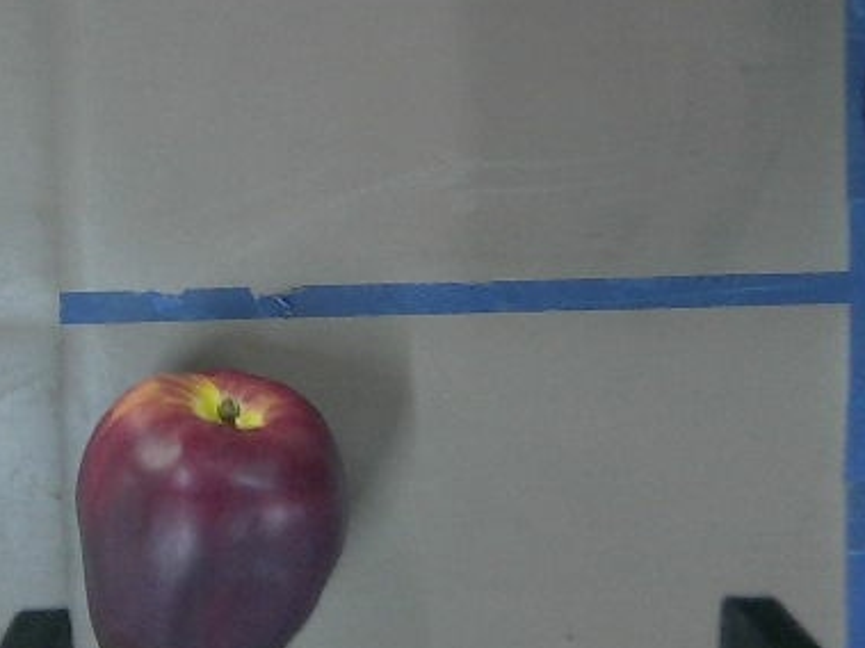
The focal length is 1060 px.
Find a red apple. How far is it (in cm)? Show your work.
Position in the image: (211, 496)
Opposite edges: (81, 537), (343, 537)
Size in pixels = 343 - 81 = 262 px
Physical size ~ 7.3 cm
Distance from the camera = focal length * physical size / size in pixels = 1060 * 7.3 / 262 = 29.5 cm
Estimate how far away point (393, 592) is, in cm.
33.5
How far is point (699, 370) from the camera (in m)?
0.329
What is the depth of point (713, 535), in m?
0.333
